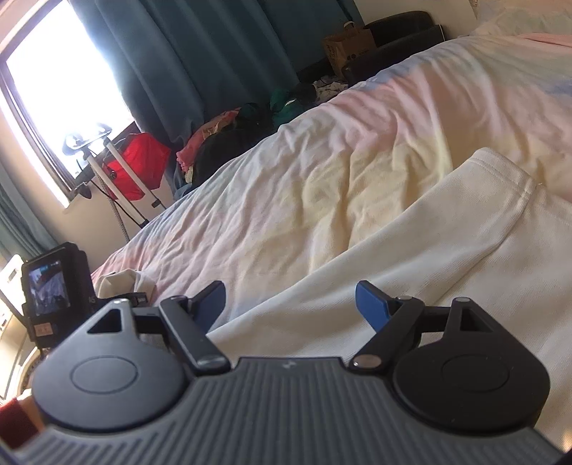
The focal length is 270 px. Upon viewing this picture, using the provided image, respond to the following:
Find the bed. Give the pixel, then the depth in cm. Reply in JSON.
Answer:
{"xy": [304, 172], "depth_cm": 40.6}

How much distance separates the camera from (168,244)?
44.9cm

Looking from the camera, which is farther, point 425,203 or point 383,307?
point 425,203

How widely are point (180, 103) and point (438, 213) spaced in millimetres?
1448

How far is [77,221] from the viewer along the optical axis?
136.8 centimetres

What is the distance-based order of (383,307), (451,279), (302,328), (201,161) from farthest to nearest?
(201,161), (302,328), (451,279), (383,307)

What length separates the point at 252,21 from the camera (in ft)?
3.958

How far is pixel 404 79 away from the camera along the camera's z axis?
46.8cm

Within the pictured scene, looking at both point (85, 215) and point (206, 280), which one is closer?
point (206, 280)

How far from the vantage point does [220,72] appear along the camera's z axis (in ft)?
4.249

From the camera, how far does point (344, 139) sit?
422 mm

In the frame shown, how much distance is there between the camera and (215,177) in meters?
0.565

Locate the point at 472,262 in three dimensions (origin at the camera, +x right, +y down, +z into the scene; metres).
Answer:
(0.140, 0.030, 0.170)

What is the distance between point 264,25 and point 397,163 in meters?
1.438

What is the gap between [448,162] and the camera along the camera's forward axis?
260mm

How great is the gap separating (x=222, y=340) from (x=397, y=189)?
0.237m

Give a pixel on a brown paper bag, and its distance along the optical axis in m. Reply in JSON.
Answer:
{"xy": [349, 48], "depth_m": 1.192}

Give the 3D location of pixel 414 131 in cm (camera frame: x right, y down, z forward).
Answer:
(17.8, -13.1, 33.9)

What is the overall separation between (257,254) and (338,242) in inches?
3.81
